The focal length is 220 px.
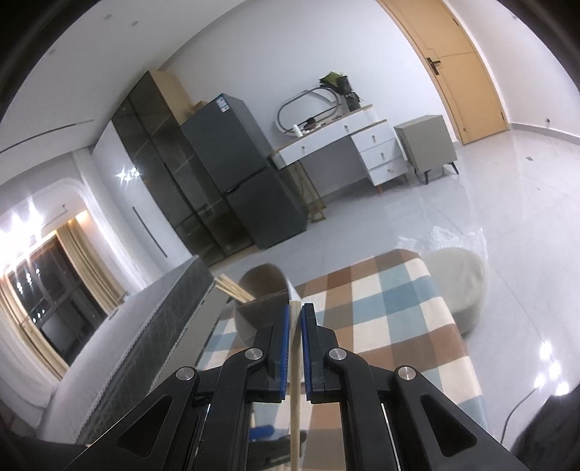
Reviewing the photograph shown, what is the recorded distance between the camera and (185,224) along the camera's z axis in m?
2.168

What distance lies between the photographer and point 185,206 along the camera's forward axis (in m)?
2.061

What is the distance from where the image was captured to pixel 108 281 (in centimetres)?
320.2

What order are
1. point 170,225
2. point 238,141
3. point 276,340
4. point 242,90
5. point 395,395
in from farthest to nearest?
point 170,225
point 242,90
point 238,141
point 276,340
point 395,395

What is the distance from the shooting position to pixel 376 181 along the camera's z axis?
170.1 cm

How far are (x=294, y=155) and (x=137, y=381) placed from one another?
5.817ft

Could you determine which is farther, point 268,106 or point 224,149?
point 268,106

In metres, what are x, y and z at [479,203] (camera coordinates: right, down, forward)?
(1.043, -0.278, 0.934)

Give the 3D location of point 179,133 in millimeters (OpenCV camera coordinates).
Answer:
(-1093, -1111, 1686)

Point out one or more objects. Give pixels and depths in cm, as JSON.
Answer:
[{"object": "holder", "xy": [263, 290], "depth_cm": 35.7}, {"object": "dresser", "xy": [375, 148], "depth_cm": 156.4}, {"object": "checked cloth", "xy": [399, 308], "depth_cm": 35.5}, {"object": "grey pouf", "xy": [460, 283], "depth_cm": 47.4}, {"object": "fridge", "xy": [239, 170], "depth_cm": 171.8}]

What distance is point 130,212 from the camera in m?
2.199

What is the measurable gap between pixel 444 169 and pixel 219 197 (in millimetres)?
2048

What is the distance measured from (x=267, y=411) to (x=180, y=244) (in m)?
2.397

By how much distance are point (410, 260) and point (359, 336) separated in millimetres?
203

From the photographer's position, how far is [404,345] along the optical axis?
289mm

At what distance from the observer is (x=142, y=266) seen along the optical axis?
92.86 inches

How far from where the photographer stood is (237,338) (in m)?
0.529

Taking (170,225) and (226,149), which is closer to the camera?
(226,149)
